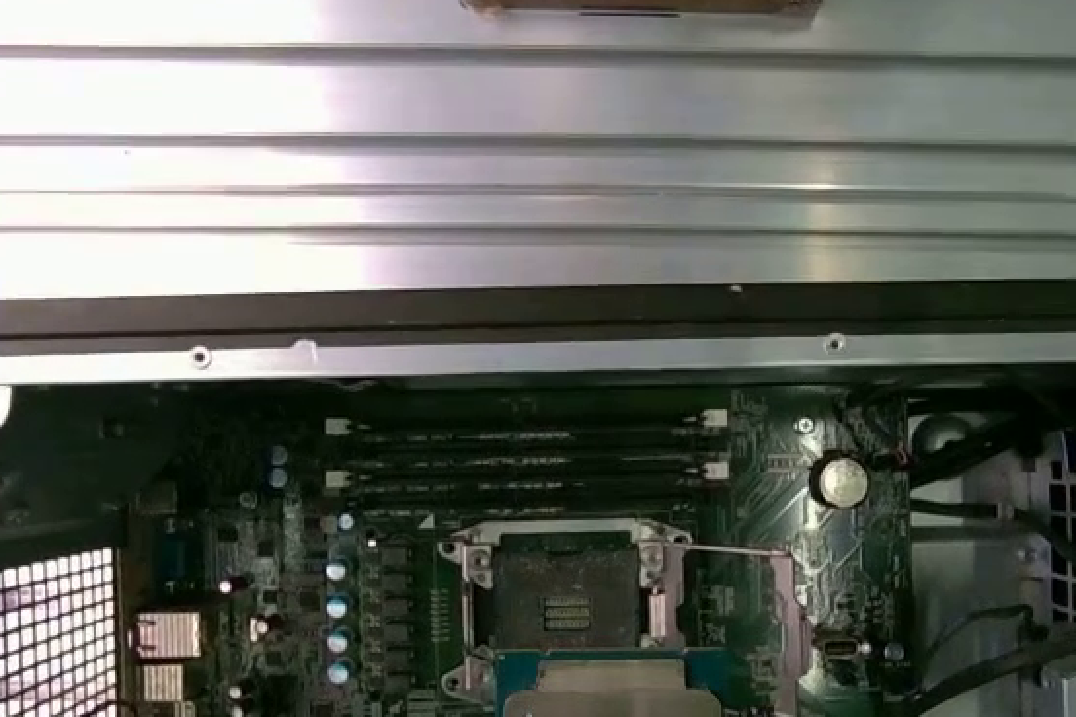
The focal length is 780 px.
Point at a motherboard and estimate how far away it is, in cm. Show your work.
Position in the image: (365, 542)
Endpoints: (141, 607), (911, 607)
Apparent size = 911 - 141 = 770 px
Physical size ≈ 30.5 cm
Distance from the camera = focal length × physical size / apparent size = 780 × 30.5 / 770 = 30.9 cm
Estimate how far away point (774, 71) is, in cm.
34.2
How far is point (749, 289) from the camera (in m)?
0.167
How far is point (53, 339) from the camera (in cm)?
16.5
